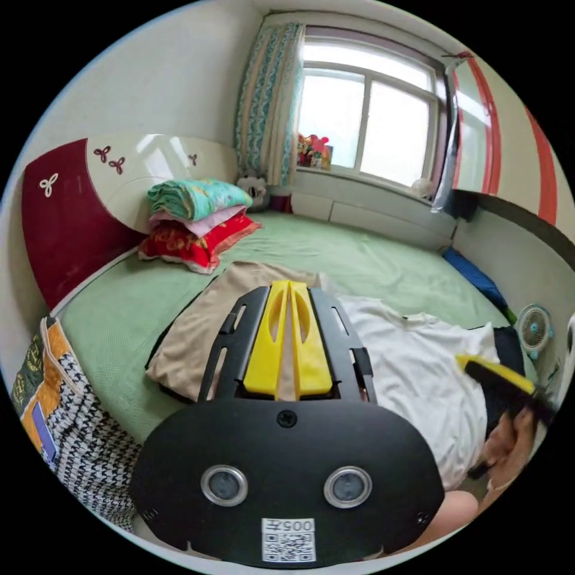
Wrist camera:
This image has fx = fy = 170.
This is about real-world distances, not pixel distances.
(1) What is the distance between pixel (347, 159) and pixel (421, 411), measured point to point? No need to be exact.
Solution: Roughly 2.01 m.
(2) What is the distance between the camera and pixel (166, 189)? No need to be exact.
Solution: Roughly 0.54 m.
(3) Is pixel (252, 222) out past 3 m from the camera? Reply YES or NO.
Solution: NO.
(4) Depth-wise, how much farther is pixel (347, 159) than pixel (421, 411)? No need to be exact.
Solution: Roughly 1.12 m.
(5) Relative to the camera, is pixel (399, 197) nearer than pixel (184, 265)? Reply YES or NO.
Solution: NO.
